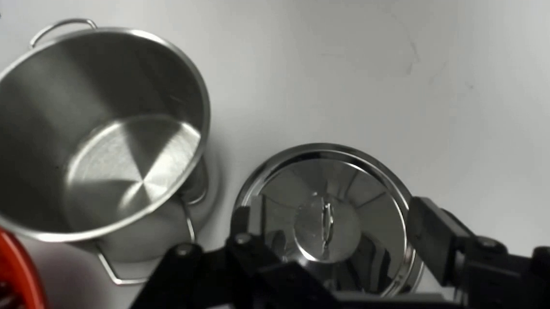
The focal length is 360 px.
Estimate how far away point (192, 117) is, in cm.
19.8
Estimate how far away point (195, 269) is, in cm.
10.5
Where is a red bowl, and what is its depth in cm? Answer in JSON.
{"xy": [9, 262], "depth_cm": 13.0}
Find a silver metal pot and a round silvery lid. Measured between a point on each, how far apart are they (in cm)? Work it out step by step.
Silver metal pot: pixel (86, 134), depth ≈ 18.9 cm
Round silvery lid: pixel (325, 197), depth ≈ 19.1 cm
Offset in the image plane ≈ 13.2 cm
Depth offset = 19.1 - 18.9 = 0.2 cm
Straight-line distance = sqrt(offset in the image plane^2 + depth offset^2) = sqrt(13.2^2 + 0.2^2) = 13.2 cm
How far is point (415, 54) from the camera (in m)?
0.234
